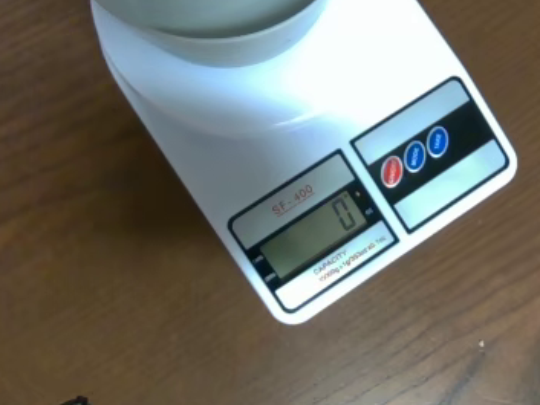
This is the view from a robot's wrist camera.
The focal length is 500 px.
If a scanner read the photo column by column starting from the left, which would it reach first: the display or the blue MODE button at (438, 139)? The display
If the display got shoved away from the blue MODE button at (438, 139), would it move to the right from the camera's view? No
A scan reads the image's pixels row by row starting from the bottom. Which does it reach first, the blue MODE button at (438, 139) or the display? The display
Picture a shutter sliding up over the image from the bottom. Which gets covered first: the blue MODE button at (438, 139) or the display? The display
